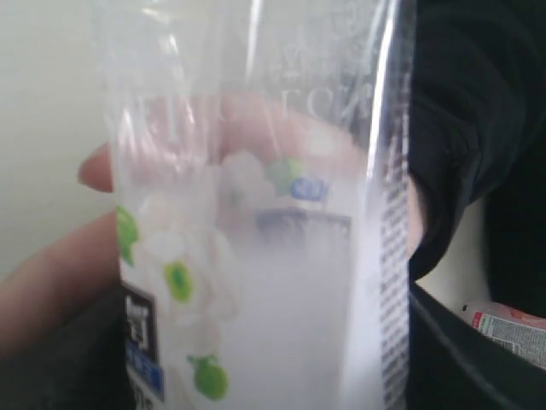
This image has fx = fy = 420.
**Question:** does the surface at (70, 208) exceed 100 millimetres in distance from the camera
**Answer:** Yep.

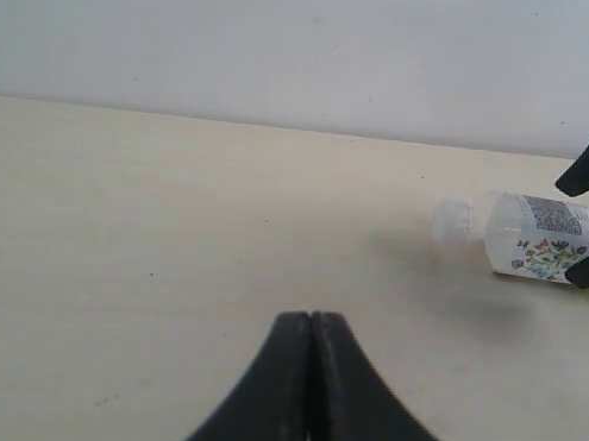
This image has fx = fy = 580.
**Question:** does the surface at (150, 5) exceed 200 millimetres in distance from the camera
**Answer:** Yep.

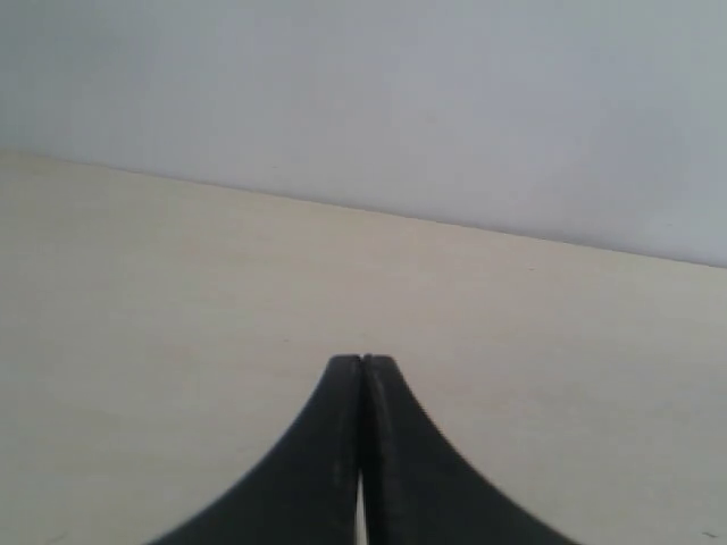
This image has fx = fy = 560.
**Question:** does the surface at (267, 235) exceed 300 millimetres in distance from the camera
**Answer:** Yep.

